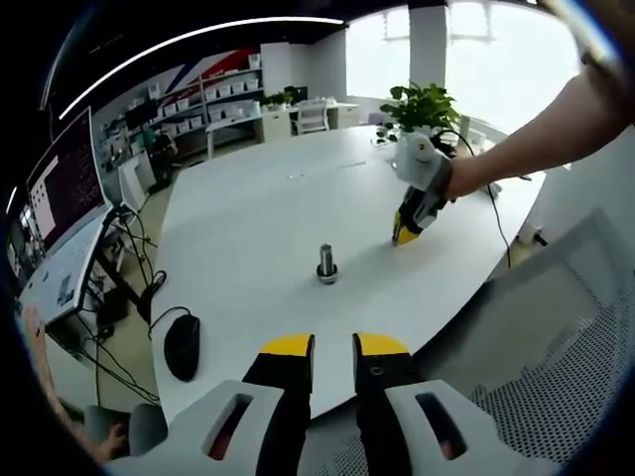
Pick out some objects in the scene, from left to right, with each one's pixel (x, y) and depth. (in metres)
1. black computer mouse: [182, 339]; 0.236 m
2. white storage bin: [195, 122]; 3.751 m
3. white storage bin: [210, 95]; 3.615 m
4. white storage bin: [215, 115]; 3.962 m
5. white storage bin: [223, 91]; 3.732 m
6. white storage bin: [237, 87]; 3.841 m
7. white desk: [262, 243]; 0.431 m
8. white office chair: [313, 114]; 2.897 m
9. metal bolt: [326, 271]; 0.337 m
10. white desk: [333, 119]; 3.187 m
11. green potted plant: [430, 110]; 0.800 m

